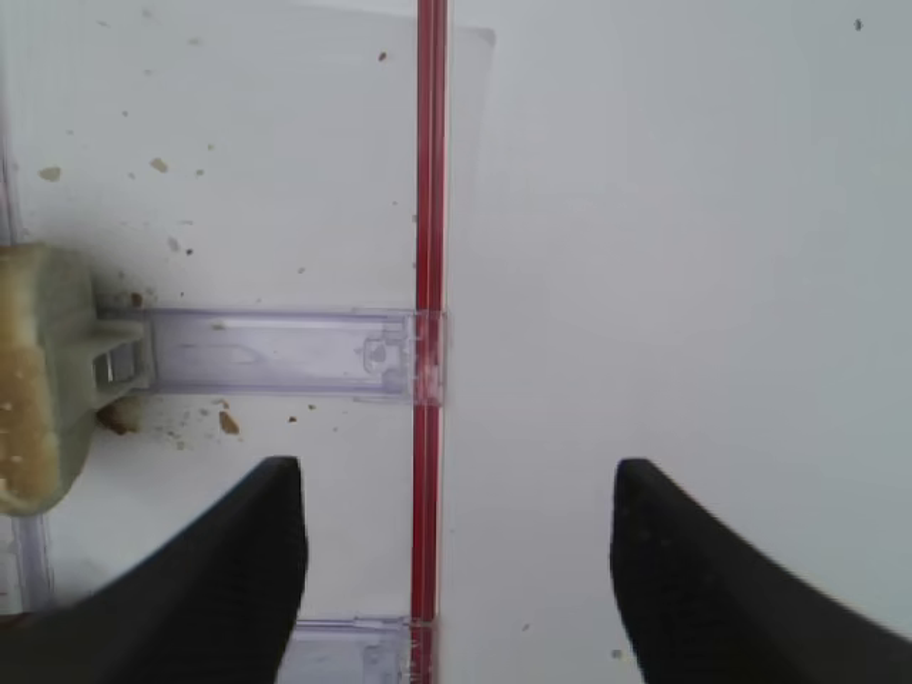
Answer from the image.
how far forward must the claw go to be level with the red strip at x=429, y=285
Measure in cm. A rough figure will do. Tell me briefly. -> About 16 centimeters, forward only.
To get my fingers lined up with the red strip at x=429, y=285, which way and how far do I move sideways (cm)? A rough figure will do. Tell me briefly. -> For the red strip at x=429, y=285: 1 centimeter left.
